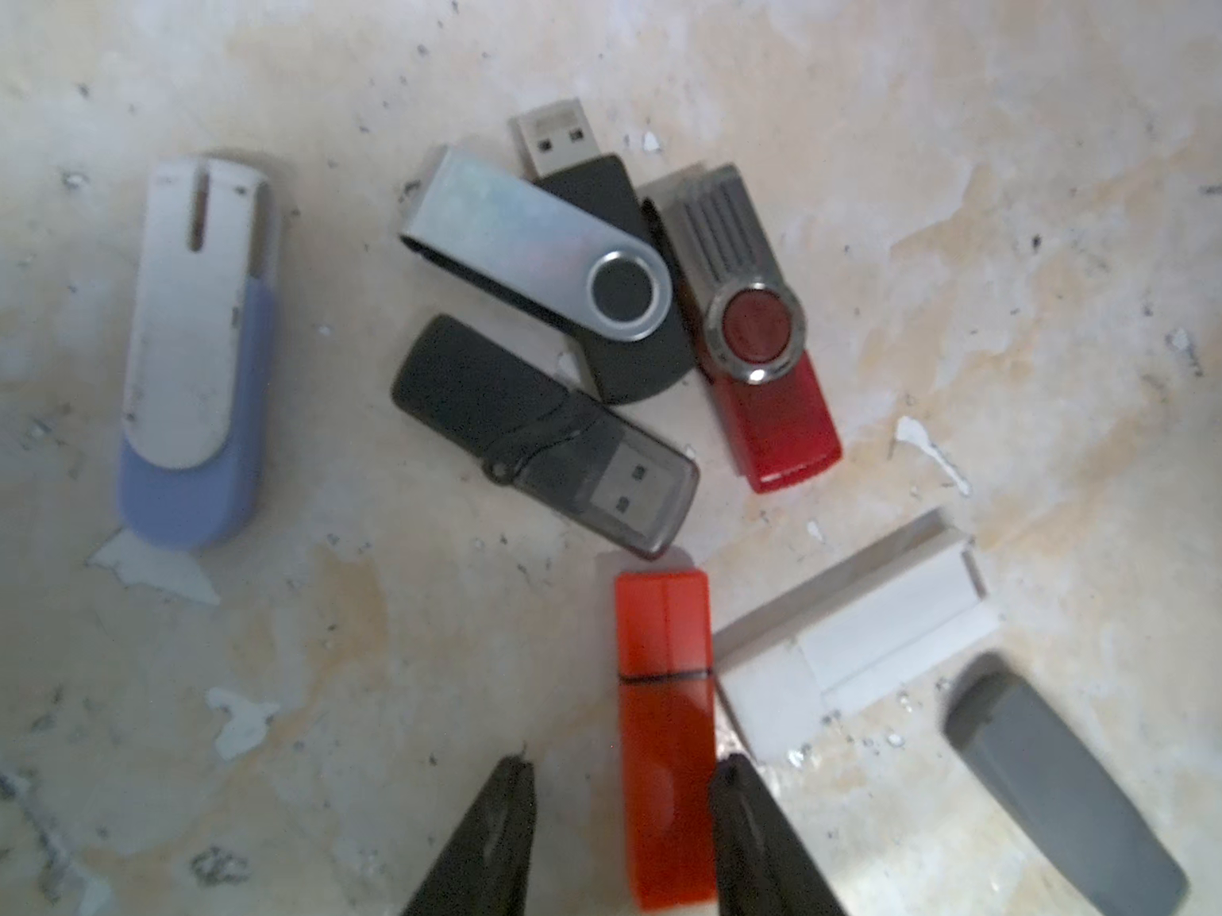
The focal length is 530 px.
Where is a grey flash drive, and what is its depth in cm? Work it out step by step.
Position in the image: (1065, 799)
Edges: (1025, 833), (1103, 766)
Size in the image = √((1103 - 1025)² + (833 - 766)²) = 103 px
Real size ≈ 2.0 cm
Distance from the camera = focal length × real size / size in the image = 530 × 2.0 / 103 = 10.3 cm
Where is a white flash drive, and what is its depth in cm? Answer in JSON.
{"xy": [858, 644], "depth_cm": 9.8}
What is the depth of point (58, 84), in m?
0.086
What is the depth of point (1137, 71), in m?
0.107
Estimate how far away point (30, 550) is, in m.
0.084
